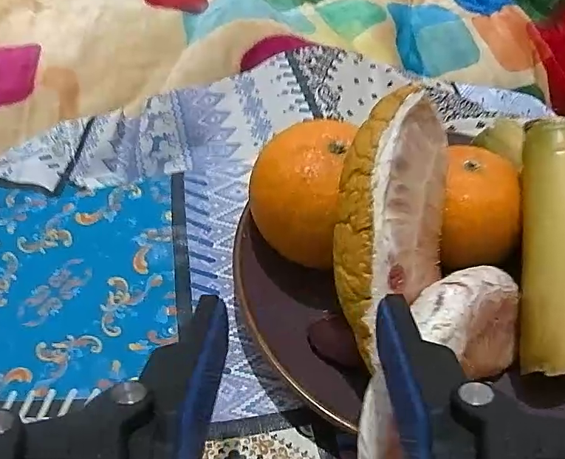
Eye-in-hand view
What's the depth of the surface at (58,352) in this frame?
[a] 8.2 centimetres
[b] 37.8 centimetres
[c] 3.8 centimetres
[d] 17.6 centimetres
d
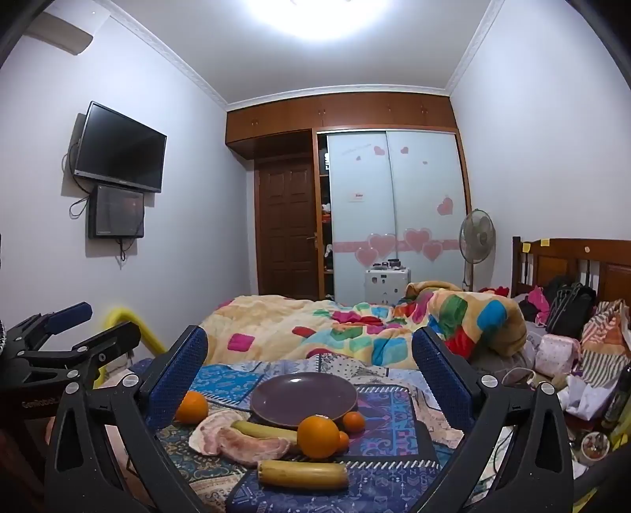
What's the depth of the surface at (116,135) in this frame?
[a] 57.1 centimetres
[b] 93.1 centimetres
b
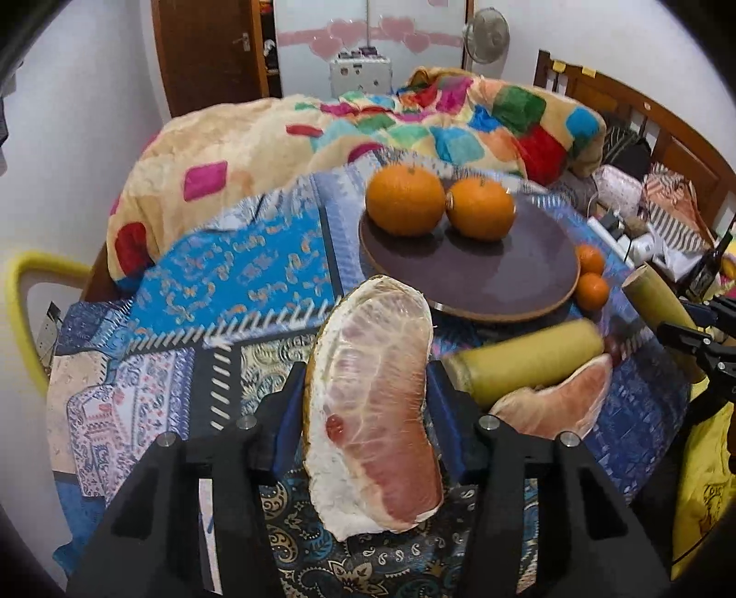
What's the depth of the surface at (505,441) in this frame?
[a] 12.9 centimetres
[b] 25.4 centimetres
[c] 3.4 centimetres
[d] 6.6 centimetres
d
